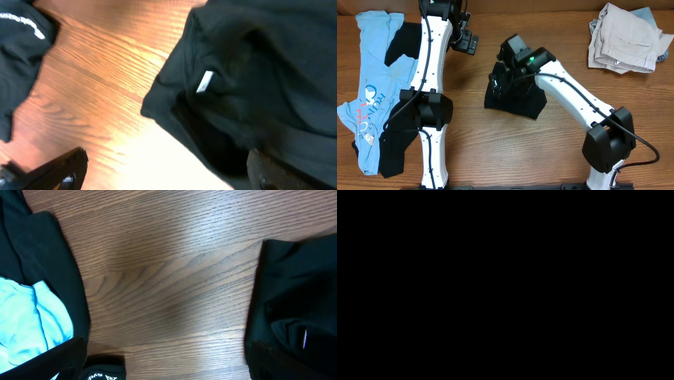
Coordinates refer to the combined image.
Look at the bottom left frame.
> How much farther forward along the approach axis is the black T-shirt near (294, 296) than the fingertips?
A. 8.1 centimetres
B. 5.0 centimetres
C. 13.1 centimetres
C.
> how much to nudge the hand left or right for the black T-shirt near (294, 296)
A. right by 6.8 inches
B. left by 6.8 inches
A.
